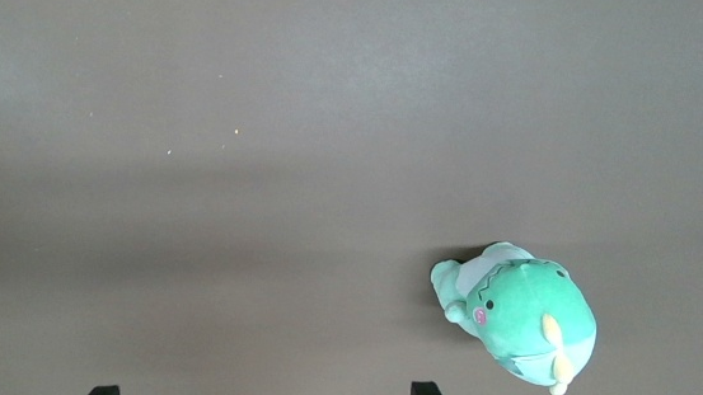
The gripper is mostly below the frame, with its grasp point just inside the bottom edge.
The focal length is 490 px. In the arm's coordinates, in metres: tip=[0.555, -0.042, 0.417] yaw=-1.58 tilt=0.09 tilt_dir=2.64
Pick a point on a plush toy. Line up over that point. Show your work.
Plush toy: at (509, 297)
Spot straight below the gripper: (301, 197)
Gap right in the picture: about 0.185 m
Gap up in the picture: about -0.065 m
Picture right, in the arm's axes = (cos(yaw), sin(yaw)) = (cos(-1.58), sin(-1.58)) = (-0.009, -1.000)
Picture up, in the arm's axes = (-sin(yaw), cos(yaw)) = (1.000, -0.009)
Move = gap right * picture right + gap up * picture up = 0.185 * (-0.009, -1.000) + (-0.065) * (1.000, -0.009) = (-0.067, -0.184) m
New position = tip + move = (0.555, -0.042) + (-0.067, -0.184) = (0.488, -0.226) m
Distance to move = sqrt((-0.067)^2 + (-0.184)^2) = 0.196 m
Lined up already (within 0.02 m)? 0.196 >= 0.02, so no
